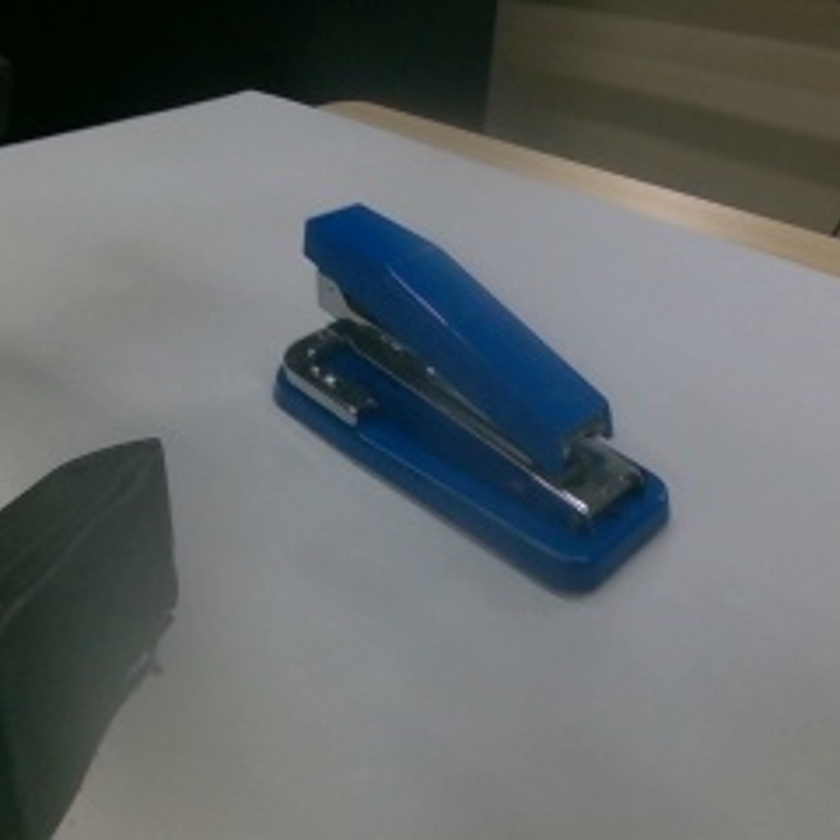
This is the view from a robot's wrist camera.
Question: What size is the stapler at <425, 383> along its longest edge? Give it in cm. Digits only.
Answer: 12.8

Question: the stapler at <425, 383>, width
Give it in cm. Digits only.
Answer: 5.9

